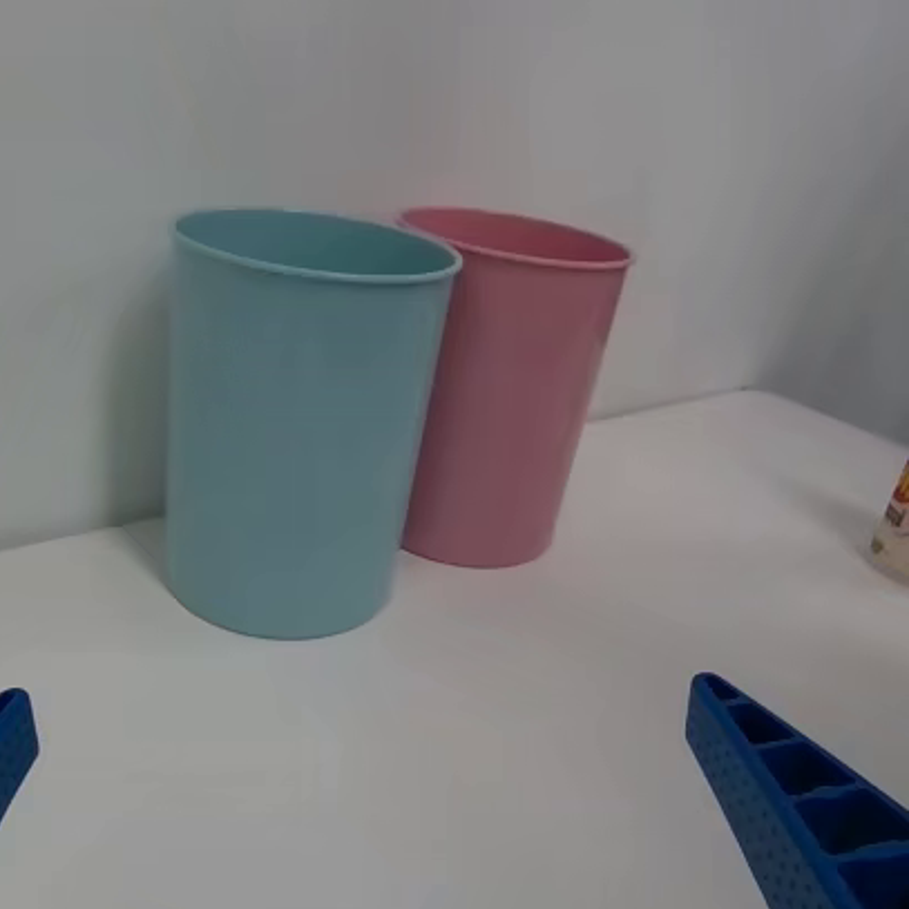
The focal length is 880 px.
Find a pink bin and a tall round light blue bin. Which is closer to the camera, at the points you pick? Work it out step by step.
Pink bin: pixel (528, 329), depth ≈ 54.1 cm
Tall round light blue bin: pixel (295, 407), depth ≈ 44.6 cm
Comparison: 44.6 < 54.1
Closer: tall round light blue bin
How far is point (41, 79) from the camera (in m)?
0.468
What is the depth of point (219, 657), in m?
0.484
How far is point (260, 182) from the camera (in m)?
0.567
